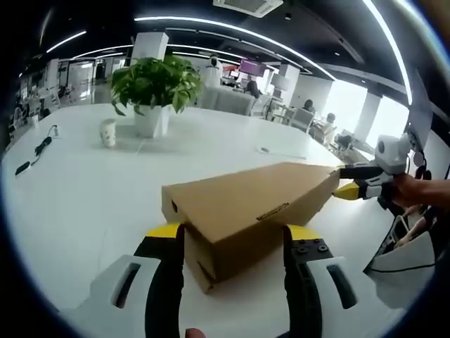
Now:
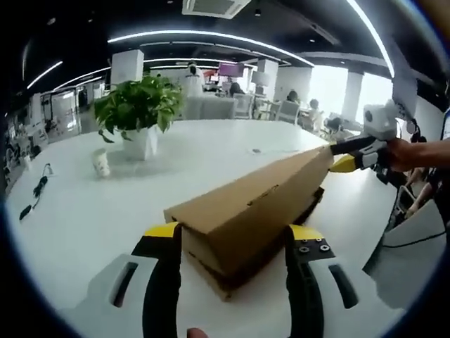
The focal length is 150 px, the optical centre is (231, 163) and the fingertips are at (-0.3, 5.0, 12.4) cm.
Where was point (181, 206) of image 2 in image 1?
[182, 188]
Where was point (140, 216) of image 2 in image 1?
[139, 191]
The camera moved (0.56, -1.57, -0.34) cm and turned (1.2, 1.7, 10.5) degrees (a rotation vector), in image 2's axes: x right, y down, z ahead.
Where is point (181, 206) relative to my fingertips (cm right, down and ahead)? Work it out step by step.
In image 1: (182, 188)
Lens distortion: too large to triangulate
Depth: about 15.7 cm
Right of the camera: about -5.6 cm
Down from the camera: about 4.8 cm
Offset = (right, down, depth) - fingertips = (-5.6, 4.8, 15.7) - (-0.3, 5.0, 12.4) = (-5.3, -0.2, 3.3) cm
If I closed now, would that point be between the fingertips? no
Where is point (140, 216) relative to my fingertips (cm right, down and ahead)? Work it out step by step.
In image 1: (139, 191)
Lens distortion: too large to triangulate
Depth: about 28.0 cm
Right of the camera: about -20.9 cm
Down from the camera: about 12.2 cm
Offset = (right, down, depth) - fingertips = (-20.9, 12.2, 28.0) - (-0.3, 5.0, 12.4) = (-20.6, 7.2, 15.6) cm
If I closed now, would that point be between the fingertips? no
